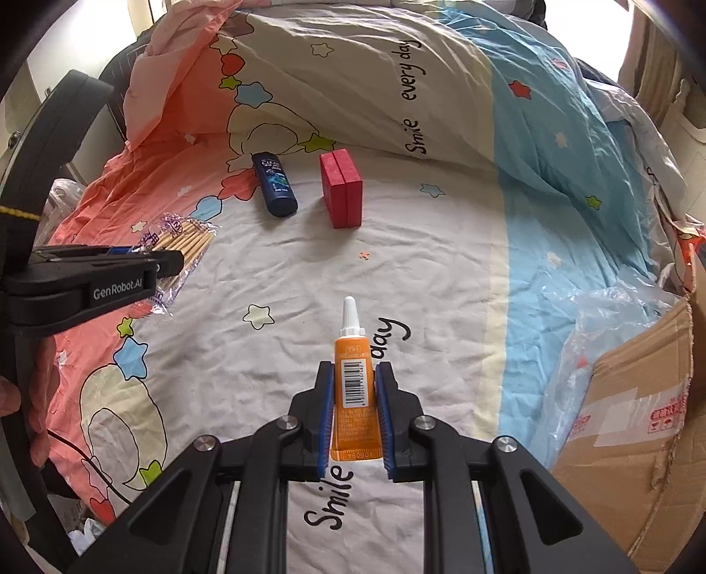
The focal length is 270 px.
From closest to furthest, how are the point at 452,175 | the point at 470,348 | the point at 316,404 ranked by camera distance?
the point at 316,404, the point at 470,348, the point at 452,175

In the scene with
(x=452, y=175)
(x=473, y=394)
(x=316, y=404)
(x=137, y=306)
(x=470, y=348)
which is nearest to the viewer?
(x=316, y=404)

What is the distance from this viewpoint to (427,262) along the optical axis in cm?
29.5

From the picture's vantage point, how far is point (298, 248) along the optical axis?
304 millimetres

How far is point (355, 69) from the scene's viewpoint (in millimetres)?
281

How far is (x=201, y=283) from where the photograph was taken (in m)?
0.285

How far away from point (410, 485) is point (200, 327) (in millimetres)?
260

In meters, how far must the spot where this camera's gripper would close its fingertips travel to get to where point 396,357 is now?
0.124

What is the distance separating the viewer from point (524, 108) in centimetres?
25.2

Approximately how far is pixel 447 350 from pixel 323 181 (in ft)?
0.784

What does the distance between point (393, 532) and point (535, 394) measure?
0.635ft

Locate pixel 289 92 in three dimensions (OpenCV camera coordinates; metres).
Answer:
(-0.101, -0.329, 0.323)

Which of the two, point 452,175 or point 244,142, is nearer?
point 452,175

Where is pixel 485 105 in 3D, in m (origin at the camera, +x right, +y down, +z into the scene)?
(0.183, -0.275, 0.271)

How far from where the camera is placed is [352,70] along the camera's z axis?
0.283m

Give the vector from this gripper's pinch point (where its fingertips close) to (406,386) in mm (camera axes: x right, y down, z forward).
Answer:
(46, 39, 104)

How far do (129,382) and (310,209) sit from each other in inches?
12.39

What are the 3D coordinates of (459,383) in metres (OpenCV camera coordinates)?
(0.099, 0.076, 0.234)

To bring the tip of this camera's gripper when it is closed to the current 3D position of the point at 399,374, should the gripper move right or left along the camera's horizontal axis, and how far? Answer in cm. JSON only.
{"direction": "right", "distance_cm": 4.1}

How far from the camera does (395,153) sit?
0.390m

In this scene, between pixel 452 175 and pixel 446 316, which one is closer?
pixel 446 316

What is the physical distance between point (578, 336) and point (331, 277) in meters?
0.272

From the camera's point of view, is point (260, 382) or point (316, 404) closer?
point (316, 404)

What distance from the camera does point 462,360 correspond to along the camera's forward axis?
0.244 metres

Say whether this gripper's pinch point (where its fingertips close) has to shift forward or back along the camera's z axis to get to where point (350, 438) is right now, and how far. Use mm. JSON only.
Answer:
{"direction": "back", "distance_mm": 34}

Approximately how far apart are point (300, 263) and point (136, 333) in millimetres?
227

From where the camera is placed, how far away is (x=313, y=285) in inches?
11.10
